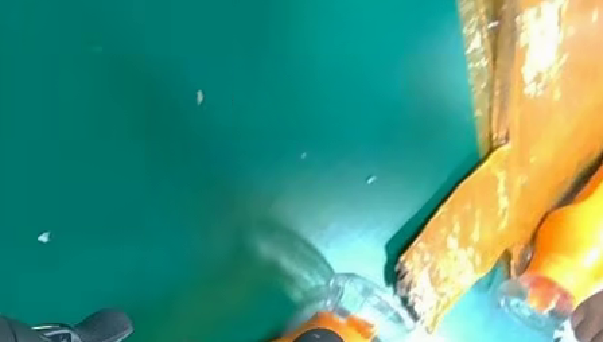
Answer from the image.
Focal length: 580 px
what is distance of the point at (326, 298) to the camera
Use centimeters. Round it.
I'd say 40 cm.
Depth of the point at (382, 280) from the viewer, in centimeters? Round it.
It's about 45 cm away.
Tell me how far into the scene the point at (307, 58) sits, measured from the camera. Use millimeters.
It's roughly 306 mm from the lens.
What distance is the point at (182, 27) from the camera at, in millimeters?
Depth: 246 mm.
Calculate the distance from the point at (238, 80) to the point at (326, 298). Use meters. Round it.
approx 0.18 m
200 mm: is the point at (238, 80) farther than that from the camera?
Yep
